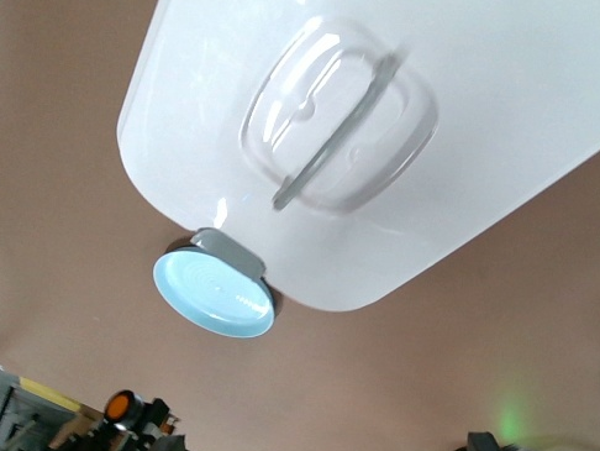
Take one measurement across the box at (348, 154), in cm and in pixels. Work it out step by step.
Physical span ≈ 31.8 cm
Edges: (120, 154), (594, 154)
Apparent span = 594 - 120 = 474 px
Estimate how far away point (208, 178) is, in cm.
34.6
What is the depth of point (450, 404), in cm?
78.6
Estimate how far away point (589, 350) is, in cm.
61.0
